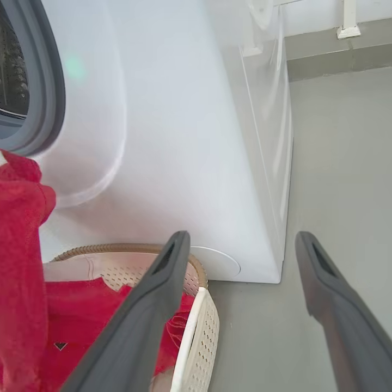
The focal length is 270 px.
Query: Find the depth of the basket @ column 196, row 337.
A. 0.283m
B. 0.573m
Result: A. 0.283m
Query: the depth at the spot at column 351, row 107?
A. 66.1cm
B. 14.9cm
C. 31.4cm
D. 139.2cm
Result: A. 66.1cm
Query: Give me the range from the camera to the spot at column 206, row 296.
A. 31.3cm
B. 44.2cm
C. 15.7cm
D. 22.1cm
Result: A. 31.3cm
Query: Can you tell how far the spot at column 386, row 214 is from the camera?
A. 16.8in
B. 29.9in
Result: A. 16.8in
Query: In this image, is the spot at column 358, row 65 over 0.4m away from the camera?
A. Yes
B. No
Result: A. Yes
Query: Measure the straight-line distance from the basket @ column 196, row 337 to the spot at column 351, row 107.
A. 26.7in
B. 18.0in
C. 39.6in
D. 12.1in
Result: A. 26.7in
